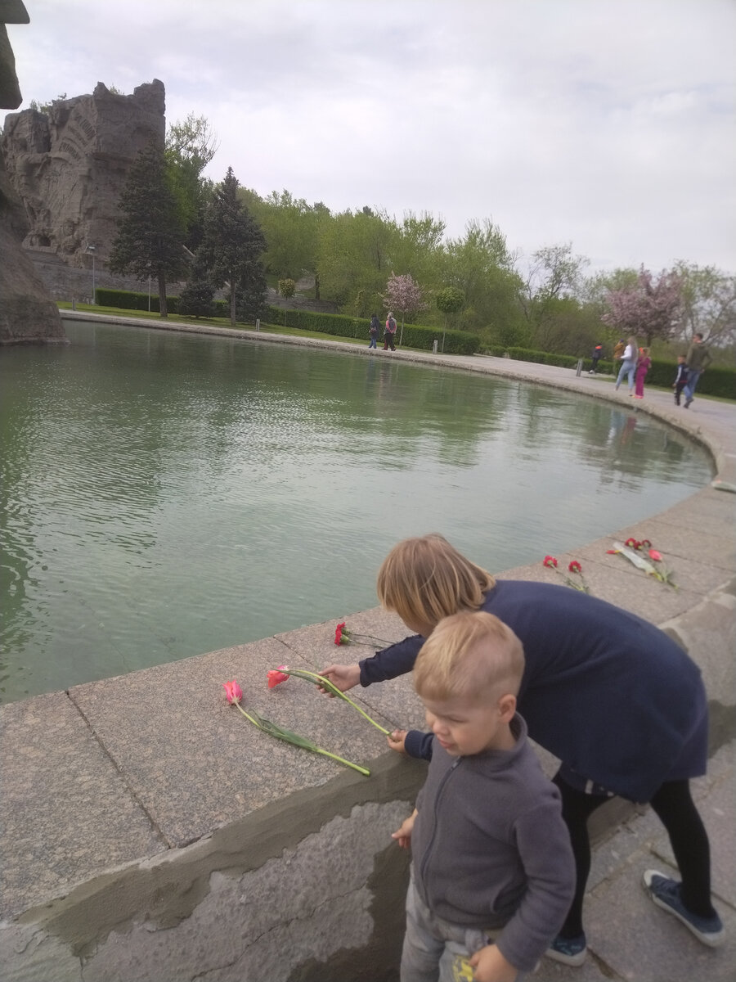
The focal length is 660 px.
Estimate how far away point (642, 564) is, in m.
3.721
